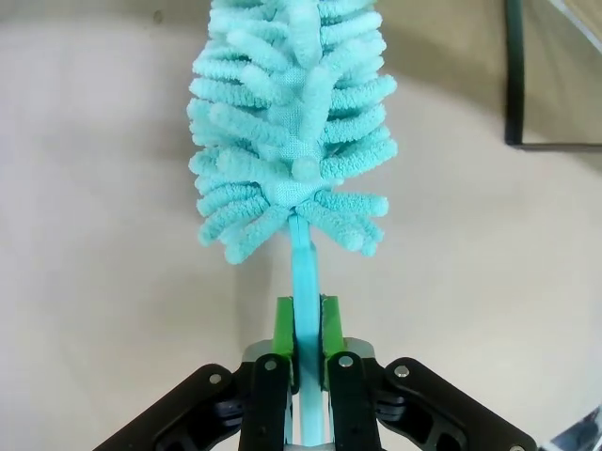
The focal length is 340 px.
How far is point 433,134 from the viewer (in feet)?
0.706

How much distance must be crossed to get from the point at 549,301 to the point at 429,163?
0.758 feet

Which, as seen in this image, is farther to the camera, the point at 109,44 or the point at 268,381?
the point at 109,44

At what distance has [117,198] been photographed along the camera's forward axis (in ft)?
0.548

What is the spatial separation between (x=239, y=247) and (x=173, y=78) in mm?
110

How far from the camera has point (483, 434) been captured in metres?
0.071

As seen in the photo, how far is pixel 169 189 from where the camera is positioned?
17.5 centimetres

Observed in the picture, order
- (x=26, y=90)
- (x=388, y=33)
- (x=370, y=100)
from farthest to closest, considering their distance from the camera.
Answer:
(x=388, y=33), (x=26, y=90), (x=370, y=100)

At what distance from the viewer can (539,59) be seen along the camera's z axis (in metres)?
0.239

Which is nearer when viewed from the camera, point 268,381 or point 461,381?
point 268,381

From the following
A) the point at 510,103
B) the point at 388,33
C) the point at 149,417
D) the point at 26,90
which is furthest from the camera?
the point at 510,103

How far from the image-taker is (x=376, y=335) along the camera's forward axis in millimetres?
230

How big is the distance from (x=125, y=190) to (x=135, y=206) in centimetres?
1.1

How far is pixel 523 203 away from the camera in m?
0.254

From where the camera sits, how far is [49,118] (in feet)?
0.481

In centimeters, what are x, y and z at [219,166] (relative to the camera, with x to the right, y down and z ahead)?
(-2.7, -2.1, 10.9)

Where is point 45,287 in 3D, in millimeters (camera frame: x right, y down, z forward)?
(-152, 34, 161)

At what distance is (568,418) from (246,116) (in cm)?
69.4

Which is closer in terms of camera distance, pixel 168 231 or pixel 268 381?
pixel 268 381

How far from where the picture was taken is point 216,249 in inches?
7.39

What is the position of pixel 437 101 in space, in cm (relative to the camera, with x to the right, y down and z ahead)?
(9.5, -9.0, 21.3)

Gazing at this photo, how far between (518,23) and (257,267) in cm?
31.1

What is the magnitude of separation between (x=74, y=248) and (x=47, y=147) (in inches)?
2.37
